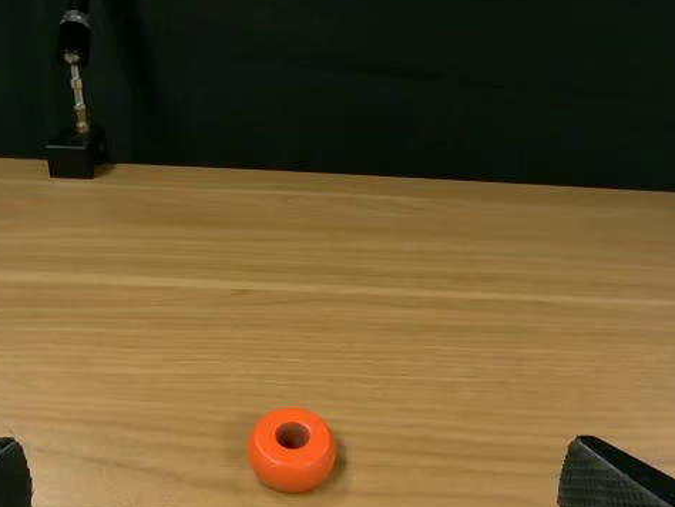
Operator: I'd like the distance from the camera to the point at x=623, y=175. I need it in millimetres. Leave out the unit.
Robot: 733
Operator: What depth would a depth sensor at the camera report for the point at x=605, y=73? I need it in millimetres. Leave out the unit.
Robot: 670
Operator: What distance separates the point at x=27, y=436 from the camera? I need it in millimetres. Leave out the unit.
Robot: 273
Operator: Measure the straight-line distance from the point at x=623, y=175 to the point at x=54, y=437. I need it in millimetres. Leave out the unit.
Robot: 712
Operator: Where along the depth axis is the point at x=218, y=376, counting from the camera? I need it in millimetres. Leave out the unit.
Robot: 329
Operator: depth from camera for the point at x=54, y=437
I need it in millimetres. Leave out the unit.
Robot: 275
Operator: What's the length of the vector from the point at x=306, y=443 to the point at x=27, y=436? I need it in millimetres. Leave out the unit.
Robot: 147
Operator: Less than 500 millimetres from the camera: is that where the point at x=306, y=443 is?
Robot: Yes
